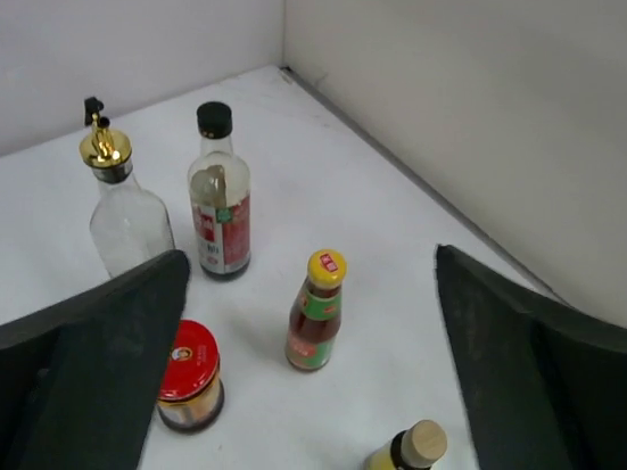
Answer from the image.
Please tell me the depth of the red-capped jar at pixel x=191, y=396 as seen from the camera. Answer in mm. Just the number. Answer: 354
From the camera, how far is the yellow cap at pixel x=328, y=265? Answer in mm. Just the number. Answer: 375
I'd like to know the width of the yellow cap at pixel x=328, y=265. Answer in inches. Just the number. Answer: 1.3
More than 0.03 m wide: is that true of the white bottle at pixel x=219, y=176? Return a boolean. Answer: True
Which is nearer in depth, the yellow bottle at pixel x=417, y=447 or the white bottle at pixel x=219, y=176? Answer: yellow bottle
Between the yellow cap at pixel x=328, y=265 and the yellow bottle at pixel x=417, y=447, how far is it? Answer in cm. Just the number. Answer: 15.1
